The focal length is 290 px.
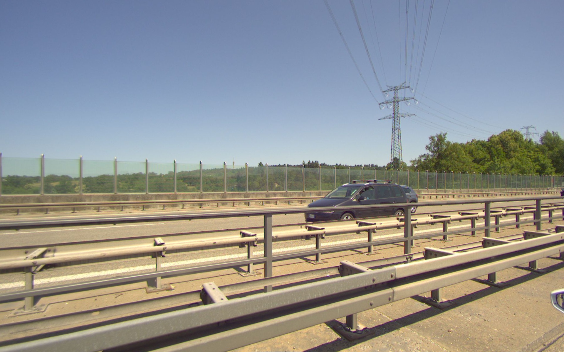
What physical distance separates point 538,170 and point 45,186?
87.6 metres

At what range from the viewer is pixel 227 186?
24353mm

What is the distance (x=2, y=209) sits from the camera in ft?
56.7

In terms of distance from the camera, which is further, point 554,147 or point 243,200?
point 554,147

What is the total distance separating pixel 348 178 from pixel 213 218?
67.6 ft

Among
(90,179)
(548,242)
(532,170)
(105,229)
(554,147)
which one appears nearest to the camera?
(548,242)

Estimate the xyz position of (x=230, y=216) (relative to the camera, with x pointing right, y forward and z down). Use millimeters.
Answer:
(-2679, 14375, 1837)

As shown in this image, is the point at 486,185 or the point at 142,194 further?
the point at 486,185

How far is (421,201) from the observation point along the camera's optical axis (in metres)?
4.53

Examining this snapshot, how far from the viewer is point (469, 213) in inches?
307

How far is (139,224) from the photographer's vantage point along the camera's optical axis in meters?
11.4

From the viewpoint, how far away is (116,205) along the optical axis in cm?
2023

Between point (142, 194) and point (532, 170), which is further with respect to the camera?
point (532, 170)

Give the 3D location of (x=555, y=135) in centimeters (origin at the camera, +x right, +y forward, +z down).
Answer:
(6488, 6920, -969)

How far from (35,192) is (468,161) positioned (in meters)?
89.1

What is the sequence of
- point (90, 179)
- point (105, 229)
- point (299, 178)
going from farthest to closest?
point (299, 178), point (90, 179), point (105, 229)

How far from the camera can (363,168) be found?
32.7 m

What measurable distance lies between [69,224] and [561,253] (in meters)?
15.3

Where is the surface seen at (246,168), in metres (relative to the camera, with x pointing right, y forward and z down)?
(-3.34, 25.32, -0.79)

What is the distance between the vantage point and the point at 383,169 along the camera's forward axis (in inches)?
1373

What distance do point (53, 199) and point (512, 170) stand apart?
256 feet

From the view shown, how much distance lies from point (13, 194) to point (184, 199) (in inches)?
388

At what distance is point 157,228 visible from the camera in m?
10.4
